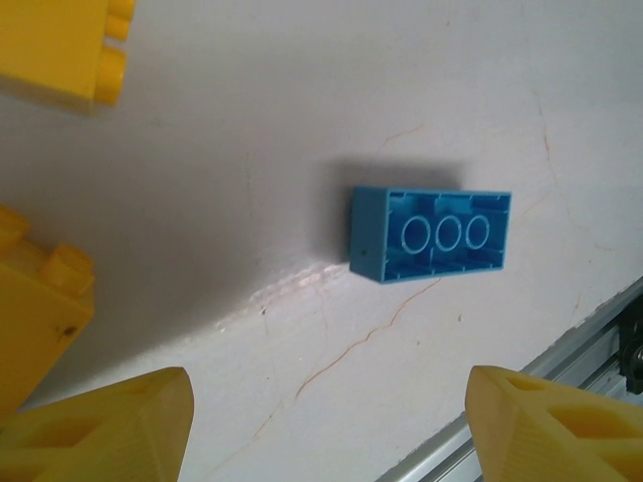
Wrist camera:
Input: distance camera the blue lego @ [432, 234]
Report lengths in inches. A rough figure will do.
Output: It's roughly 6 inches from the lens.
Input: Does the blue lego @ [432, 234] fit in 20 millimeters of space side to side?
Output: Nope
